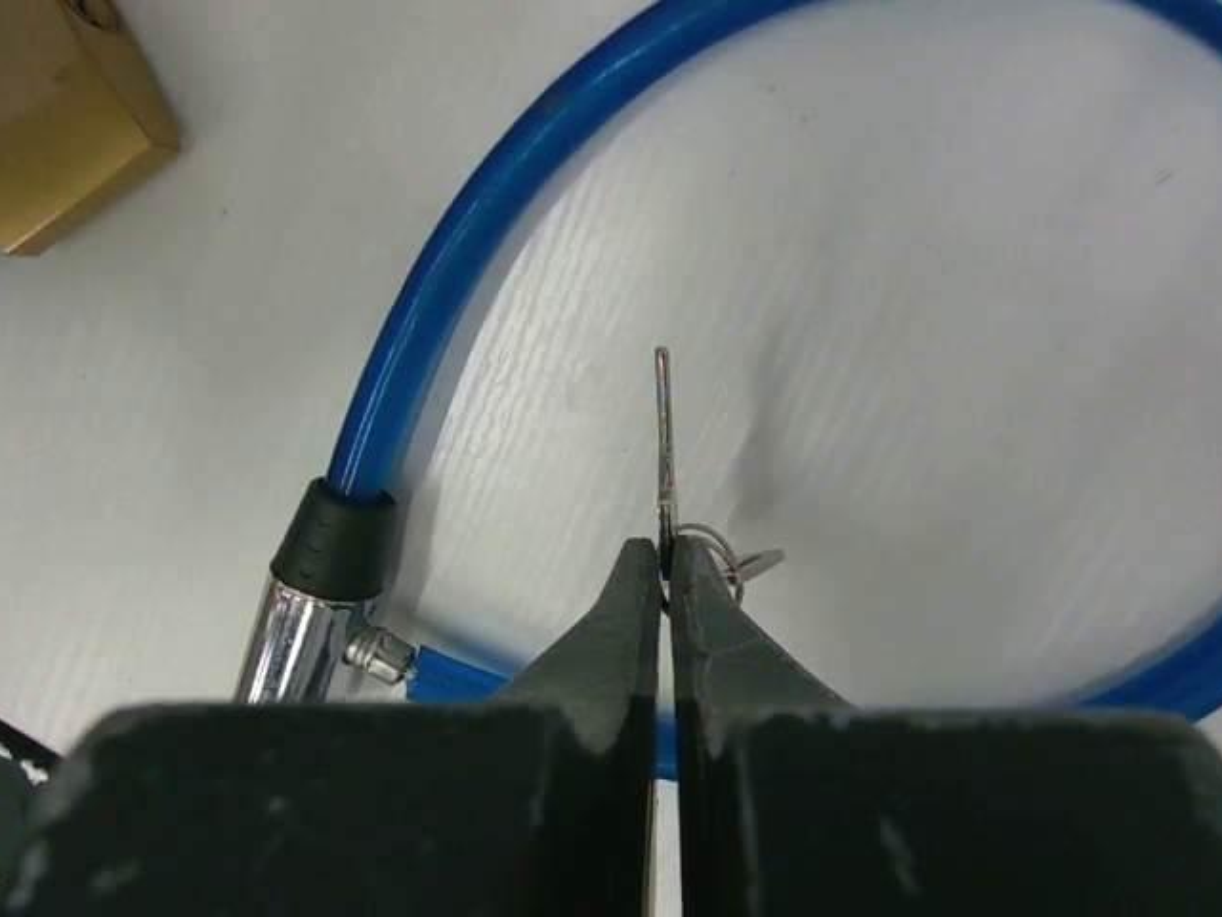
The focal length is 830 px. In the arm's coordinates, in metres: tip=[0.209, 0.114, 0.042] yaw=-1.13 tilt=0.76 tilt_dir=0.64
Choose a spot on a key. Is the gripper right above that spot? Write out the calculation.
Key: at (663, 432)
Going straight down, the gripper lands at: (698, 515)
Gap right in the image: about -0.007 m
Gap up in the image: about 0.019 m
Image right, in the arm's axes = (cos(yaw), sin(yaw)) = (cos(-1.13), sin(-1.13)) = (0.427, -0.904)
Image up, in the arm's axes = (-sin(yaw), cos(yaw)) = (0.904, 0.427)
Move = gap right * image right + gap up * image up = -0.007 * (0.427, -0.904) + 0.019 * (0.904, 0.427) = (0.014, 0.014) m
Goal = tip + move = (0.209, 0.114) + (0.014, 0.014) = (0.223, 0.128) m
Length of the move = sqrt(0.014^2 + 0.014^2) = 0.01980 m
Lined up (within 0.02 m)? 0.01980 < 0.02, so yes
